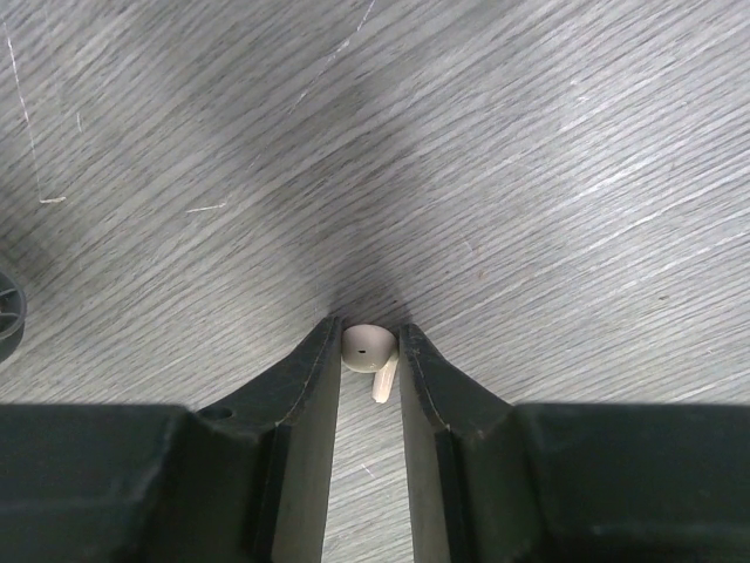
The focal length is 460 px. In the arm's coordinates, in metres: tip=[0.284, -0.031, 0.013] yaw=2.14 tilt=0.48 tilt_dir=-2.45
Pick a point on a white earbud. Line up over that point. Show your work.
White earbud: pixel (368, 346)
Spot straight below the gripper: (368, 336)
Error right in the image ≈ 0.000 m
Error up in the image ≈ -0.001 m
Image right, in the arm's axes = (cos(yaw), sin(yaw)) = (cos(2.14), sin(2.14)) = (-0.539, 0.842)
Image up, in the arm's axes = (-sin(yaw), cos(yaw)) = (-0.842, -0.539)
Move = error right · image right + error up · image up = 0.000 · (-0.539, 0.842) + (-0.001) · (-0.842, -0.539) = (0.001, 0.001) m
Target = tip + move = (0.284, -0.031) + (0.001, 0.001) = (0.285, -0.030) m
Distance to move = √(0.001² + 0.001²) = 0.001 m
Already lined up (within 0.02 m)? 0.001 < 0.02, so yes
